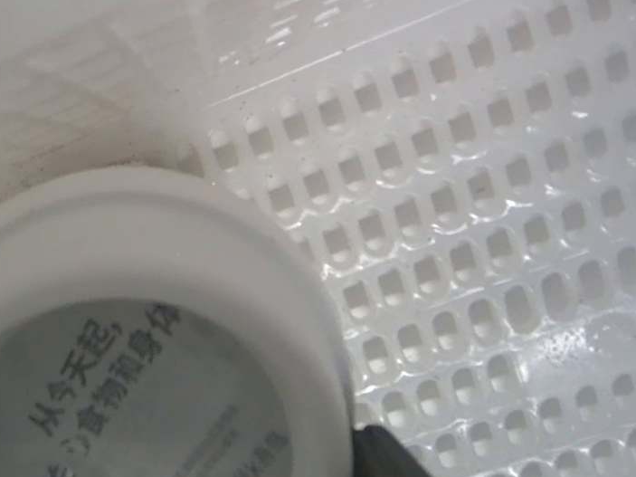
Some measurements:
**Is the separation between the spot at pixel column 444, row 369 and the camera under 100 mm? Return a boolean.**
False

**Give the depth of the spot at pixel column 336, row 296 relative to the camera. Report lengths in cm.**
17.3 cm.

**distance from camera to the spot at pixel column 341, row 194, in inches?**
6.4 in.

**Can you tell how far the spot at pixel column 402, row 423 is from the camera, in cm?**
18.9 cm.

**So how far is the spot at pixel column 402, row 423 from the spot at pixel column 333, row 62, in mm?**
94 mm.

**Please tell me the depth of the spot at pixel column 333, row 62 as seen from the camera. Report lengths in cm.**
15.1 cm.

